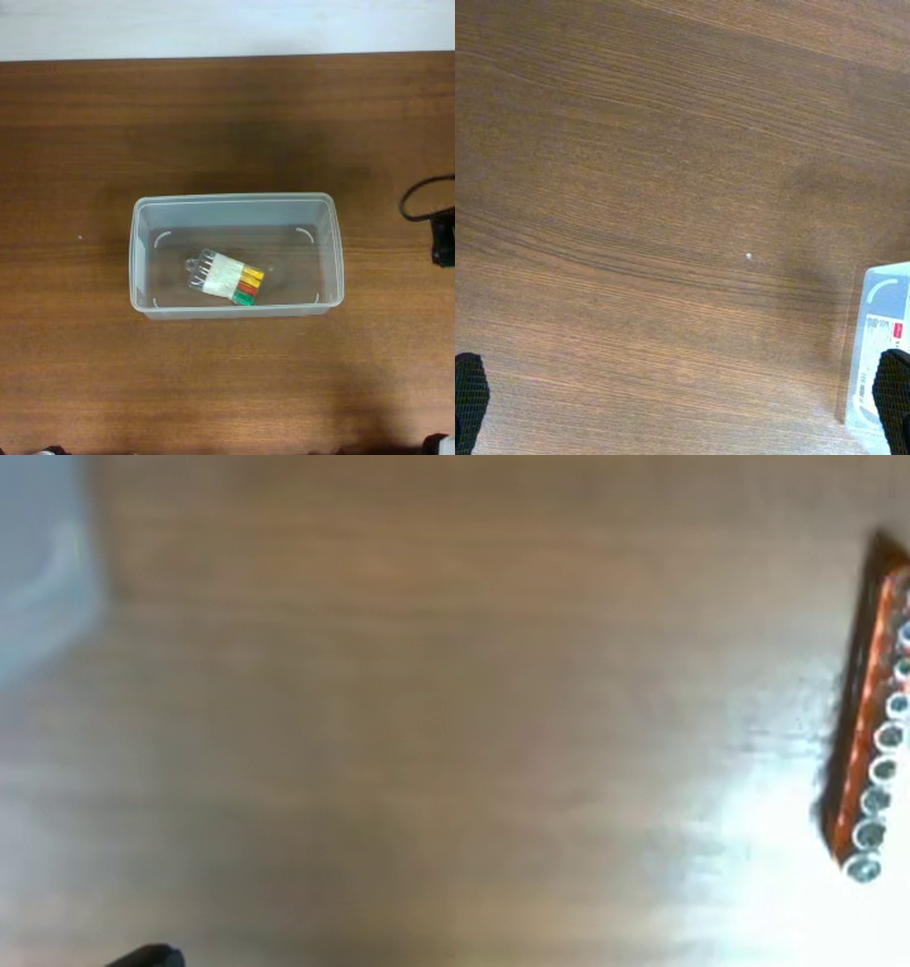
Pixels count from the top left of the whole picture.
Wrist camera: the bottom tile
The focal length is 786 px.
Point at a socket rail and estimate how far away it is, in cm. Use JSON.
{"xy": [877, 717], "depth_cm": 27.8}
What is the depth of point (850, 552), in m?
0.264
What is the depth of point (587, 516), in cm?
26.1
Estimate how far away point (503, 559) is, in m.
0.268
